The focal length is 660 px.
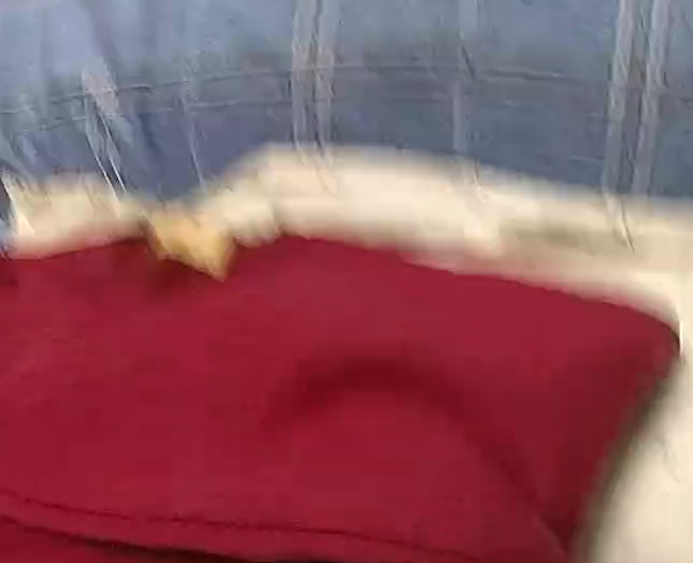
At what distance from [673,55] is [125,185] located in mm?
311

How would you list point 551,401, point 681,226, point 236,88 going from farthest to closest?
point 236,88 > point 681,226 > point 551,401

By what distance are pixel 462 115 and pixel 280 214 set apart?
96mm

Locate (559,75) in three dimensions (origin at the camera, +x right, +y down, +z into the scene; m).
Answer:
(0.087, -0.094, 0.275)

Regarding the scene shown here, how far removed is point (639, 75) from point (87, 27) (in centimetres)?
32.2

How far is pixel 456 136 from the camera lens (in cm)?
30.3

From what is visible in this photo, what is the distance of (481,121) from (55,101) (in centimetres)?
27.9

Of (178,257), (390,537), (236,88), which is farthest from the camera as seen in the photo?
(236,88)

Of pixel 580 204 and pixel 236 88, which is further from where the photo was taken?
pixel 236 88

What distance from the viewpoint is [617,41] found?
0.260 meters

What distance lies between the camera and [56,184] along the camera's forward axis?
412mm

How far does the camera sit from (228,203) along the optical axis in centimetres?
34.0

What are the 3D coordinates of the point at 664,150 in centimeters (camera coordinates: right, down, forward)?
(13.3, -6.2, 26.3)

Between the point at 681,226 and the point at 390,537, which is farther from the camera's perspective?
the point at 681,226

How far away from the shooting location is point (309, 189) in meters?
0.318

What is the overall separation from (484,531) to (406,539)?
0.015 metres

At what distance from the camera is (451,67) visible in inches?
11.61

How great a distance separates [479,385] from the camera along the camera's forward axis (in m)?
0.160

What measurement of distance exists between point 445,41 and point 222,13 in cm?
12.7

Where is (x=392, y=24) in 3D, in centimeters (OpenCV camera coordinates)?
(1.4, -12.3, 30.2)

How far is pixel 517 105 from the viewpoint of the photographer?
287 mm

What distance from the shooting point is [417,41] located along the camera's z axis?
0.299 metres
